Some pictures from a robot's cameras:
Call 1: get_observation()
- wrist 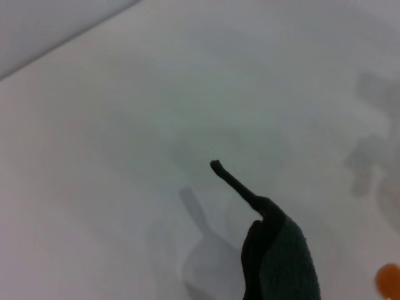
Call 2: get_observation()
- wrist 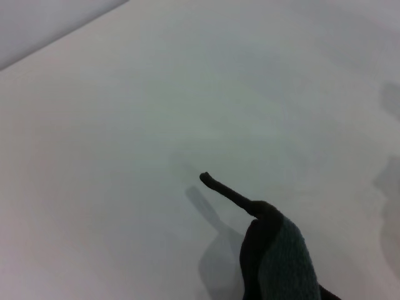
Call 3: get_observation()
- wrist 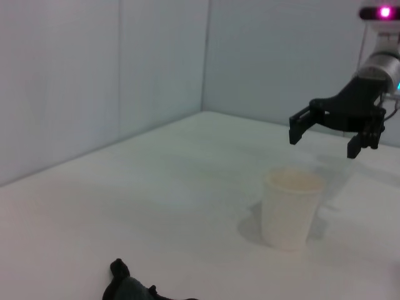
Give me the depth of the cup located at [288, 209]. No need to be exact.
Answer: approx. 42 centimetres
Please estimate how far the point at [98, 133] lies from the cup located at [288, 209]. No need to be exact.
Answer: approx. 40 centimetres
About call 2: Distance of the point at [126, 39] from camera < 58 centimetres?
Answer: yep
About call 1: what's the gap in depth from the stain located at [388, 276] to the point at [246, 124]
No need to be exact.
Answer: approx. 7 centimetres
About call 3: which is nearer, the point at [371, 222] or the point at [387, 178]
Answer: the point at [371, 222]
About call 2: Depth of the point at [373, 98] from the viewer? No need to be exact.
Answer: approx. 35 centimetres
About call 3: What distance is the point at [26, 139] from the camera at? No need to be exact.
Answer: approx. 55 centimetres
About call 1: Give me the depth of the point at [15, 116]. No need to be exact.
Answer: approx. 31 centimetres
